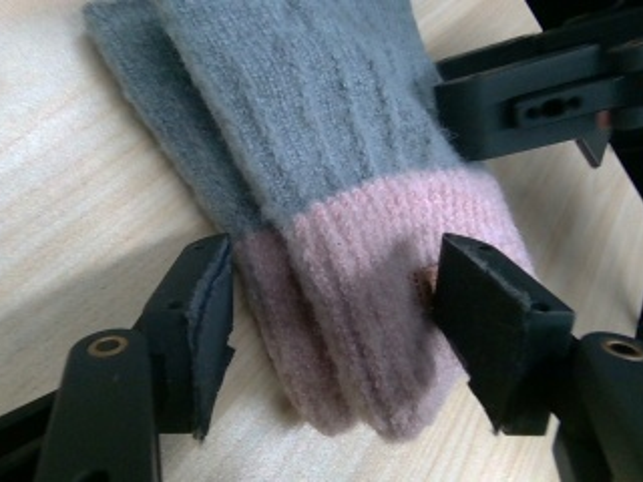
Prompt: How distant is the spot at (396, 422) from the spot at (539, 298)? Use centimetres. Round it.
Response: 5 centimetres

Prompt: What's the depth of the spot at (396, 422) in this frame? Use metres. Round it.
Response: 0.11 metres

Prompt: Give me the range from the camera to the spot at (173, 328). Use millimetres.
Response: 64 millimetres

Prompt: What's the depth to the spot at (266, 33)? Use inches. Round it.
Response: 4 inches

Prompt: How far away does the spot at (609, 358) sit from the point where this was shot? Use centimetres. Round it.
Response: 6 centimetres

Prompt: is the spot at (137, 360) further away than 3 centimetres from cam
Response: yes

